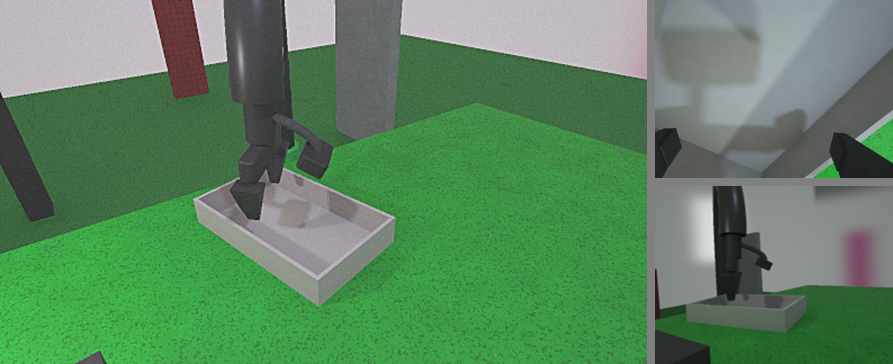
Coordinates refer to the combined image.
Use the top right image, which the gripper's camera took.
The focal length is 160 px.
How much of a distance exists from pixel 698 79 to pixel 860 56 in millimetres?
140

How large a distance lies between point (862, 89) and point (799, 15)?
0.259 ft

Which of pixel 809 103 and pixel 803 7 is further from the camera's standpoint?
pixel 809 103

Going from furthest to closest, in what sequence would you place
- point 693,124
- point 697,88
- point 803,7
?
point 693,124 → point 697,88 → point 803,7

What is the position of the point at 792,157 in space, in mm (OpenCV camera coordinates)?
(20, 72, 172)

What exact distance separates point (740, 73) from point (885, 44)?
0.390 feet

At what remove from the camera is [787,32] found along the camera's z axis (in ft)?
0.408

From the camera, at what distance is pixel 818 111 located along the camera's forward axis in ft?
0.526

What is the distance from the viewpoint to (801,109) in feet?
0.523

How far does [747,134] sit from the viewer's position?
0.178 m

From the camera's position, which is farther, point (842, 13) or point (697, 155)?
point (697, 155)

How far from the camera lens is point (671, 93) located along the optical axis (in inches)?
6.07

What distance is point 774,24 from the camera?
0.122 metres

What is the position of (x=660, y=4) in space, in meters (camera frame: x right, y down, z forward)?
(-0.077, -0.058, 0.111)

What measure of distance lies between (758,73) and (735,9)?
2.06 inches

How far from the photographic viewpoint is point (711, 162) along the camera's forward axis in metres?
0.183

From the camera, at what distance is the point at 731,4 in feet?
0.380
